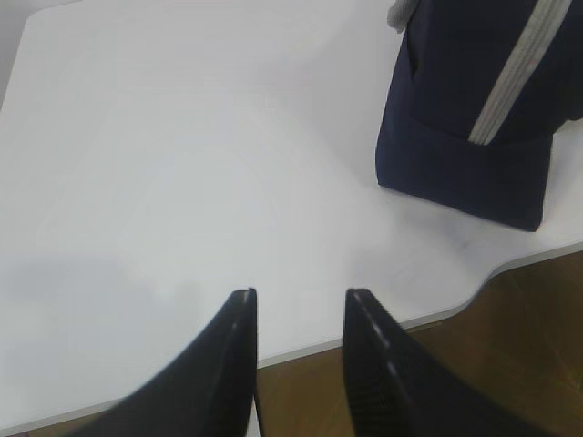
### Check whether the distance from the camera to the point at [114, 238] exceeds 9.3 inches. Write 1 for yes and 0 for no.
1

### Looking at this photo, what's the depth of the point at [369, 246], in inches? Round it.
15 inches from the camera.

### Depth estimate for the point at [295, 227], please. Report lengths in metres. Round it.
The point at [295, 227] sits about 0.40 metres away.

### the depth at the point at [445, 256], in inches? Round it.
Maybe 14 inches.

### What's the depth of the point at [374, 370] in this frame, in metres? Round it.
That's 0.08 metres.

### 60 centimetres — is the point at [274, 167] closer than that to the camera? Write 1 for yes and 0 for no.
1

